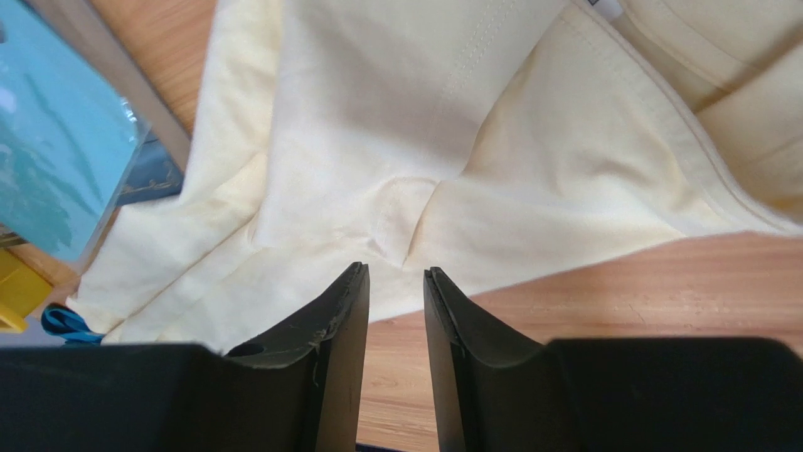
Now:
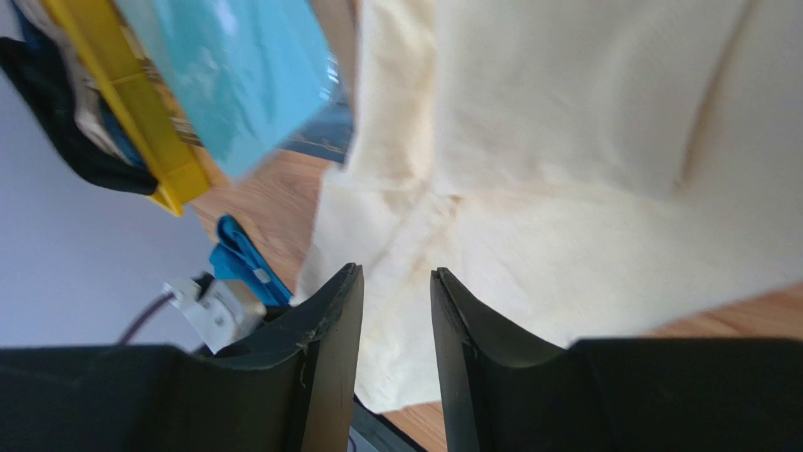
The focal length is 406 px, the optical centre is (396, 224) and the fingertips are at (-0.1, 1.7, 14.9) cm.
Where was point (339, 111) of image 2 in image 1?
[152, 148]
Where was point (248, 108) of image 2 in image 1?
[64, 178]
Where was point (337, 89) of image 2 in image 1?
[140, 127]
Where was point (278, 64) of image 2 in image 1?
[73, 124]
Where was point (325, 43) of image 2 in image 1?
[112, 88]
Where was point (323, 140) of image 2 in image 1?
[150, 181]
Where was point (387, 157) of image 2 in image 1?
[222, 175]
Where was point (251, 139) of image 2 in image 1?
[83, 211]
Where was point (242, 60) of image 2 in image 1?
[36, 132]
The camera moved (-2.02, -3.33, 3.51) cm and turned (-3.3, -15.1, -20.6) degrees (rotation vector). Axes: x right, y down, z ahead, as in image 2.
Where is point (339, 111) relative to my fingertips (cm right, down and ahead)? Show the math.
Same point in image 1: (152, 148)
Lens distortion: small
With the camera's turn undone = (152, 148) rotated by (3.3, 15.1, 20.6) degrees = (317, 76)
Shift in y = 76 - 111 = -35 px
Pixels from centre = 76 - 224 = -148 px
Depth = (focal length * move down - pixels from centre * move ahead) / shift = (406 * (-3.33) - (-148) * 3.51) / (-35) = (-1351.98 - (-519.48)) / (-35) = -832.5 / (-35) = 23.8 cm
Right of the camera = (x - centre x) * depth / focal length = (339 - 396) * 23.8 / 406 = -3.3 cm
Down from the camera = (y - centre y) * depth / focal length = (111 - 224) * 23.8 / 406 = -6.6 cm
Offset = (right, down, depth) - fingertips = (-3.3, -6.6, 23.8) - (-0.1, 1.7, 14.9) = (-3.2, -8.3, 8.9) cm
Between the fingers? no
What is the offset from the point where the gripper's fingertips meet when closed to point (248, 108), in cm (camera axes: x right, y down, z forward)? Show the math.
Same point in image 1: (64, 178)
Lens distortion: small
With the camera's turn undone = (64, 178) rotated by (3.3, 15.1, 20.6) degrees = (243, 81)
Shift in y = 81 - 108 = -27 px
Pixels from centre = 81 - 224 = -143 px
Depth = (focal length * move down - pixels from centre * move ahead) / shift = (406 * (-3.33) - (-143) * 3.51) / (-27) = (-1351.98 - (-501.93)) / (-27) = -850.05 / (-27) = 31.5 cm
Right of the camera = (x - centre x) * depth / focal length = (248 - 396) * 31.5 / 406 = -11.5 cm
Down from the camera = (y - centre y) * depth / focal length = (108 - 224) * 31.5 / 406 = -9.0 cm
Offset = (right, down, depth) - fingertips = (-11.5, -9.0, 31.5) - (-0.1, 1.7, 14.9) = (-11.4, -10.7, 16.6) cm
Between the fingers? no
